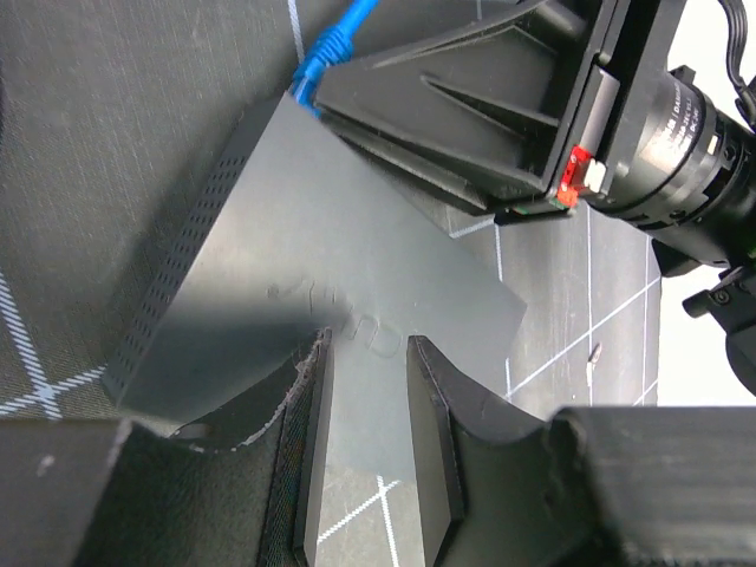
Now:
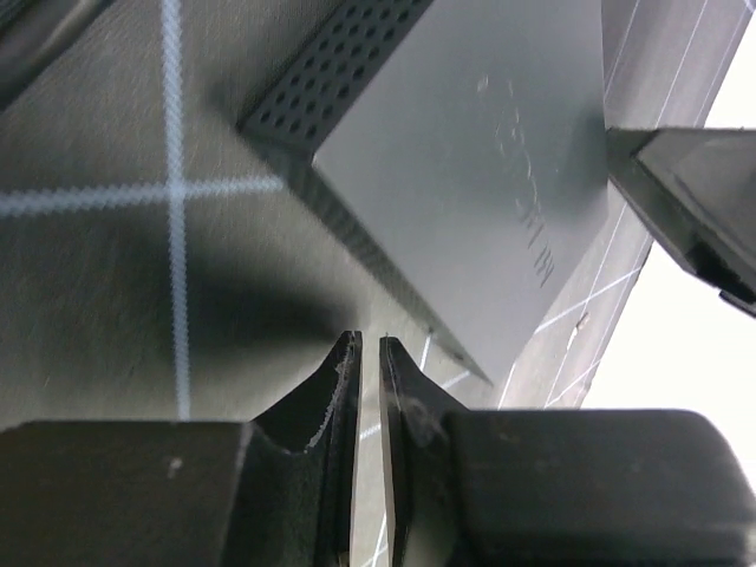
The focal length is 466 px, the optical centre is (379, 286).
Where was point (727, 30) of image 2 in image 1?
hidden
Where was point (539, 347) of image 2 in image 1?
[541, 396]
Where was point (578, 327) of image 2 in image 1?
[591, 361]
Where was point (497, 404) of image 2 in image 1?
hidden
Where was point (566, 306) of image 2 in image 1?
[559, 347]
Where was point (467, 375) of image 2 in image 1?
hidden
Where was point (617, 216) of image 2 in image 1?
[583, 247]
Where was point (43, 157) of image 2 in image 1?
out of view
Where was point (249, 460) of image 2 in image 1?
on the gripper
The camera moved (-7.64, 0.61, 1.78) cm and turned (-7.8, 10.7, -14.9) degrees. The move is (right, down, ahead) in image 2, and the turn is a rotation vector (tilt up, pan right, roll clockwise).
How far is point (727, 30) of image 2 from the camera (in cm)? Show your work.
In image 1: hidden, so can't triangulate
Depth by eye ~ 32.8 cm
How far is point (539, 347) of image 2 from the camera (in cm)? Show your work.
In image 1: (541, 396)
Lens distortion: small
Corrected for the turn = (541, 396) rotated by (7.8, -10.7, 14.9) degrees = (423, 353)
Parallax in x = 423 - 539 = -116 px
Pixels from centre = 423 - 379 = 44 px
Depth = (focal length * move right - pixels from centre * move ahead) / parallax = (466 * (-7.64) - 44 * 1.78) / (-116) = (-3560.24 - 78.32) / (-116) = -3638.56 / (-116) = 31.4 cm
